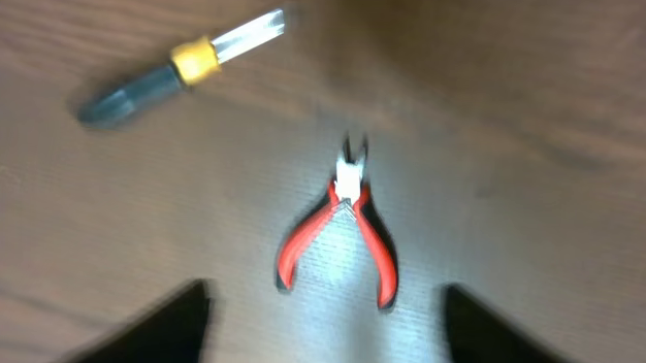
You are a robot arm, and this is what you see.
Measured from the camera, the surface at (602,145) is 17 cm away.
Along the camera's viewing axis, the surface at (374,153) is 20 cm out.
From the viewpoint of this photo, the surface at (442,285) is 21 cm away.
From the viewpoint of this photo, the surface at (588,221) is 19 cm away.
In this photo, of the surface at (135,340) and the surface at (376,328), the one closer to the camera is the surface at (135,340).
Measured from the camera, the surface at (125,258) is 25 cm away.
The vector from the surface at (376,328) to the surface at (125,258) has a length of 19 cm.
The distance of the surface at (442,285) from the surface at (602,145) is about 12 cm.
